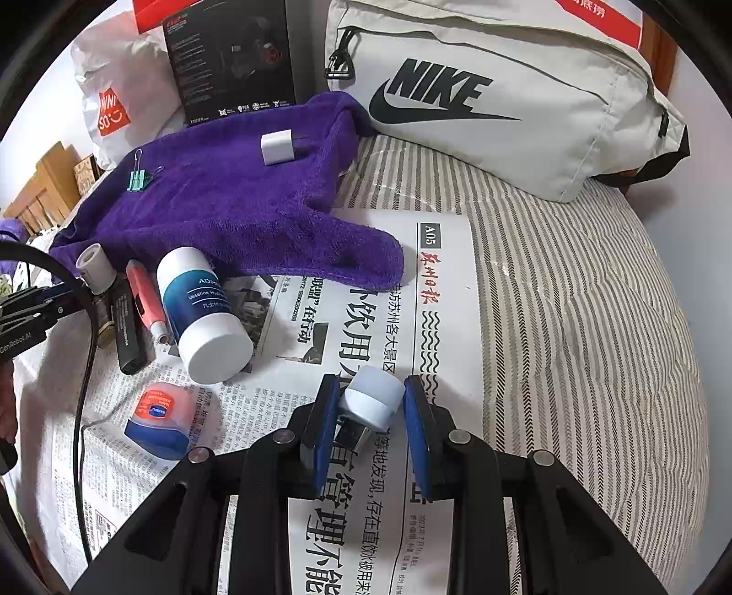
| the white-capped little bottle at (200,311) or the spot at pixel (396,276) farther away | spot at pixel (396,276) |
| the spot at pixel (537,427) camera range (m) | 0.113 |
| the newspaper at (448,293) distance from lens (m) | 0.147 |
